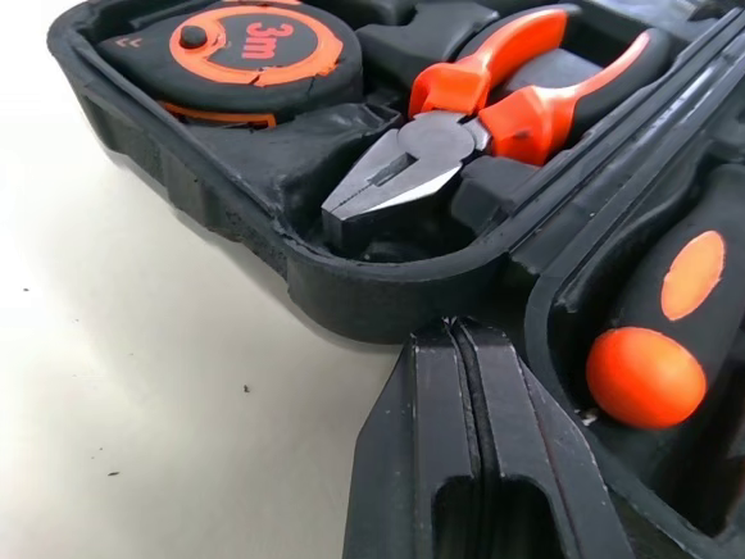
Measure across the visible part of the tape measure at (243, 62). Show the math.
Real size: about 5.8 cm
Opposite edges: (115, 66), (361, 60)
Size in the image = sqrt((361 - 115)^2 + (66 - 60)^2) = 246 px
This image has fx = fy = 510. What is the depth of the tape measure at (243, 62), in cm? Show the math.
Depth = focal length * real size / size in the image = 510 * 5.8 / 246 = 12.0 cm
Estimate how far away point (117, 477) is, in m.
0.093
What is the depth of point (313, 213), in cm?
10.0
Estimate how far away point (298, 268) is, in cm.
8.5
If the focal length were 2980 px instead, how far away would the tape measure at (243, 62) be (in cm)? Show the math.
Depth = focal length * real size / size in the image = 2980 * 5.8 / 246 = 70.3 cm
